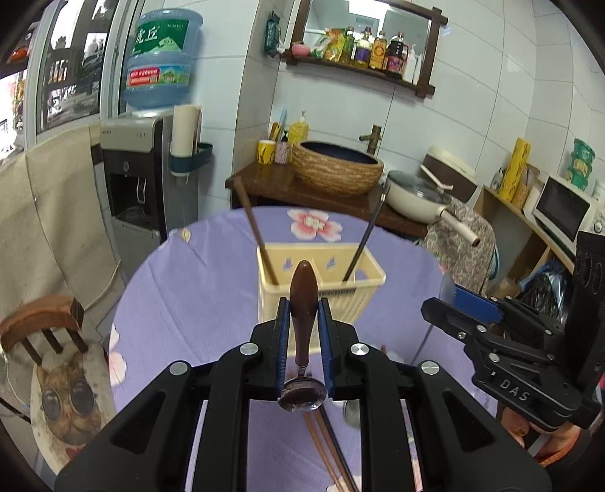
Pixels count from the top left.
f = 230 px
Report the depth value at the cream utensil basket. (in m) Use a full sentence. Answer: The camera is separated from the cream utensil basket by 0.275 m.
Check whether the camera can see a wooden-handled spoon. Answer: Yes.
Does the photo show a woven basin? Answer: Yes.
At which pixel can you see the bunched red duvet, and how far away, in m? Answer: I can't tell, because I don't see any bunched red duvet.
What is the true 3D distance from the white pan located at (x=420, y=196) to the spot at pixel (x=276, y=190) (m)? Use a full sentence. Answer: From the white pan located at (x=420, y=196) to the spot at pixel (x=276, y=190) it is 0.514 m.
